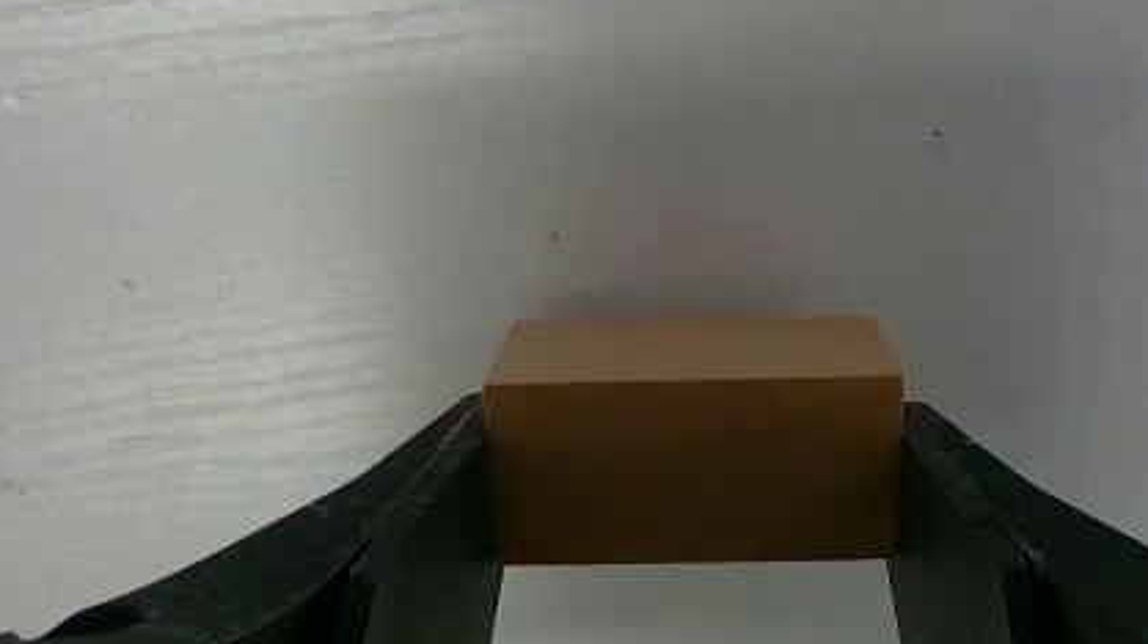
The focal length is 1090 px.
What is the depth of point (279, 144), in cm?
14.6
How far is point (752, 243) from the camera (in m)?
0.16
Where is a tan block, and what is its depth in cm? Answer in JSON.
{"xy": [689, 438], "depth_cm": 12.7}
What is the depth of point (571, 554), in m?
0.13
